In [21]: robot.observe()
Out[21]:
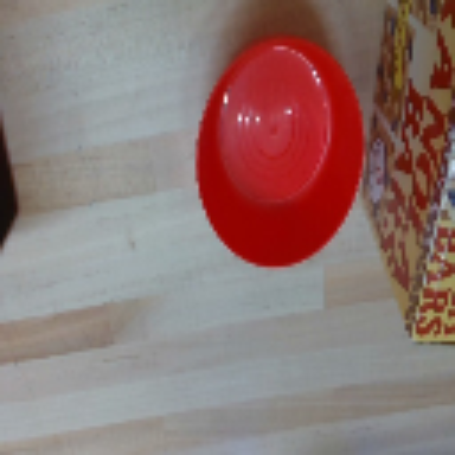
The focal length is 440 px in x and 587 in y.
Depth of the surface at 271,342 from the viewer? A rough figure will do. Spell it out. three hundred eighty-four millimetres
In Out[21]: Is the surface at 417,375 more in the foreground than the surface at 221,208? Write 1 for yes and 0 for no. 0
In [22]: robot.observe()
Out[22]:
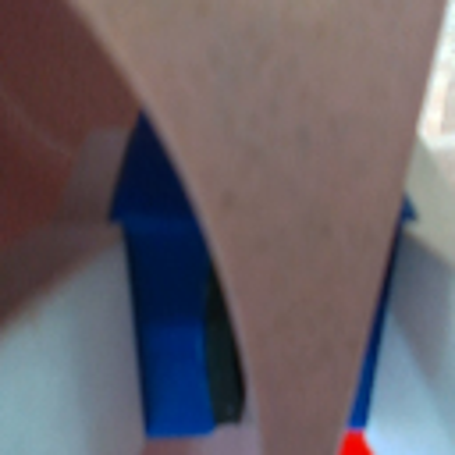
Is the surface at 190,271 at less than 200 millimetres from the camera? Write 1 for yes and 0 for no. 1
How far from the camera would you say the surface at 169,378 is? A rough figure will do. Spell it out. seventy-five millimetres
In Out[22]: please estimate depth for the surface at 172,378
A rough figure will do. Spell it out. seventy-five millimetres
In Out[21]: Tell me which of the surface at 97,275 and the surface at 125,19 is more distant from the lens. the surface at 97,275
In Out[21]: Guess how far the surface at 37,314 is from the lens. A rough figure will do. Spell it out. three hundred seventy-one millimetres
